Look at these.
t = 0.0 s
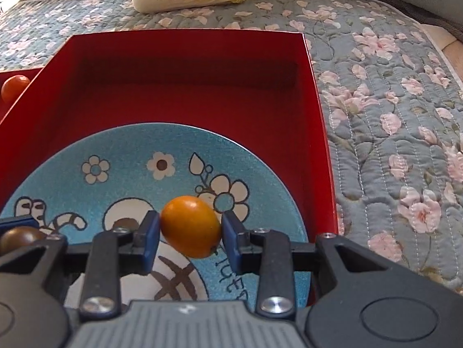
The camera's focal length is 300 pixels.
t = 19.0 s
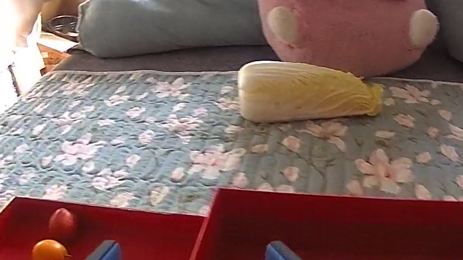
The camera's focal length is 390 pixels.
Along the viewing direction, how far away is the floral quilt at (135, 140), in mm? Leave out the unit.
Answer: 538
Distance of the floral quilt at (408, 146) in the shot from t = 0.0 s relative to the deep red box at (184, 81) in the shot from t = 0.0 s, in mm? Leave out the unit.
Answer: 230
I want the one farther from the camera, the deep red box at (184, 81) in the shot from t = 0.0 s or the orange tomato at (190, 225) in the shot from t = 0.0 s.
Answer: deep red box
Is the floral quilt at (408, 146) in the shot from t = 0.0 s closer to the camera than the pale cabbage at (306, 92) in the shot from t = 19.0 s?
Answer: yes
